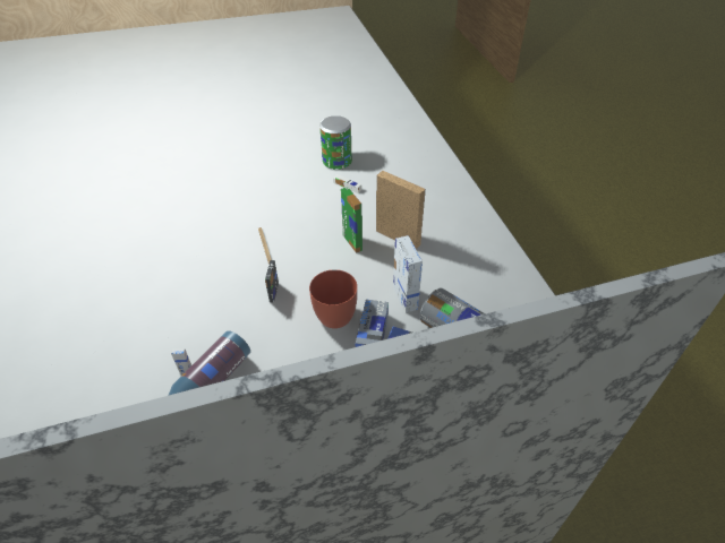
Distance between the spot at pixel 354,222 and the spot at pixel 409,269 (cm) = 19.8 cm
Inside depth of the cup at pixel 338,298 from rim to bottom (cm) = 7.9 cm
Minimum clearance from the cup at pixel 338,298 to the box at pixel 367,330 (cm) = 1.4 cm
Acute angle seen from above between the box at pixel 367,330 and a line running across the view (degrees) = 80°
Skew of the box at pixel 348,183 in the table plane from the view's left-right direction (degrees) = 33°
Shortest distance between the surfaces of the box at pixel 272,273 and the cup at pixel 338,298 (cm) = 8.0 cm
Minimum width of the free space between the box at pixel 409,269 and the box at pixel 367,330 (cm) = 3.2 cm
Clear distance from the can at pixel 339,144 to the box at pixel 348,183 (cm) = 3.7 cm
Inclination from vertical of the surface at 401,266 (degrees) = 0°
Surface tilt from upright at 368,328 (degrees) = 90°
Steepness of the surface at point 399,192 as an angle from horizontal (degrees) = 89°
